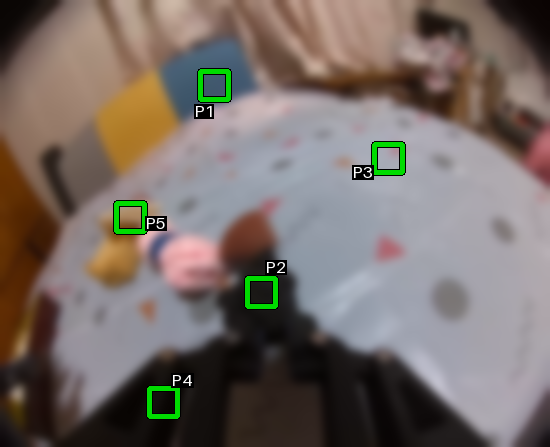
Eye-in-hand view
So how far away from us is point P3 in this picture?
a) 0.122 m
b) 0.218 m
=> b
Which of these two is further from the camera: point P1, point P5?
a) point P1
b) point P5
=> a
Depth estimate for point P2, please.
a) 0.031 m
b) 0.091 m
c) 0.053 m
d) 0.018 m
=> b
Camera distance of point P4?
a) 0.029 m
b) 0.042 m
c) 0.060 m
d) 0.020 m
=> b
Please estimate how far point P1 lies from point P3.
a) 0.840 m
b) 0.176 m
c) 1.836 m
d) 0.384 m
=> a
